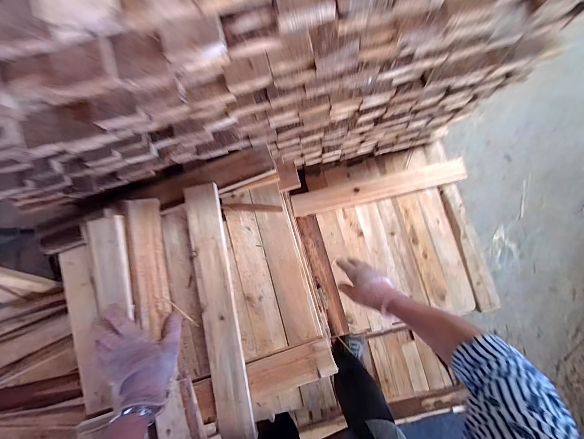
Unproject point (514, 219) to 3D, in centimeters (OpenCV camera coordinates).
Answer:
(173.5, -0.2, 213.1)

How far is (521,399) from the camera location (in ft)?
0.978

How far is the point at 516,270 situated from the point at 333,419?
6.051 ft

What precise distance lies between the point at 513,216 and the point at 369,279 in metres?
2.206

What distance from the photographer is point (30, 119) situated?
0.313 m

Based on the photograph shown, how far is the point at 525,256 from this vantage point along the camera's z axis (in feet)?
6.851

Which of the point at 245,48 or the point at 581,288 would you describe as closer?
the point at 245,48

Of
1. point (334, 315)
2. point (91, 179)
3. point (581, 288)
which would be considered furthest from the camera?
point (581, 288)

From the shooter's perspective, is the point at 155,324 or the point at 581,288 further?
the point at 581,288

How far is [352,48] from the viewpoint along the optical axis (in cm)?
30.1

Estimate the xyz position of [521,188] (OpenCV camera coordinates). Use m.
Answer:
(1.757, -0.239, 2.100)

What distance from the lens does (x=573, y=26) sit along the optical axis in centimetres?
37.8

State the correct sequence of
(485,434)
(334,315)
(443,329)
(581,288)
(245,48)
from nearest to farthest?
1. (245,48)
2. (485,434)
3. (443,329)
4. (334,315)
5. (581,288)

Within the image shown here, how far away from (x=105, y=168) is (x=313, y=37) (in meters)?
0.398

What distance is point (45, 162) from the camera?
1.465 ft

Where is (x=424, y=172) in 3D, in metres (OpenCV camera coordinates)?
(0.379, -0.133, 0.781)

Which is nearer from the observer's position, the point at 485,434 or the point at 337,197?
the point at 485,434

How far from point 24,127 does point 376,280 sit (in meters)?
0.602

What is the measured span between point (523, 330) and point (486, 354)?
2.303 metres

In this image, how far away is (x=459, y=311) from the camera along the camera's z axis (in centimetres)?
77.8

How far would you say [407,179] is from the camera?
2.563 feet

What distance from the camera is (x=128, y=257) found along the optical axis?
0.488m

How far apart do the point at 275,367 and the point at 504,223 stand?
233.5cm
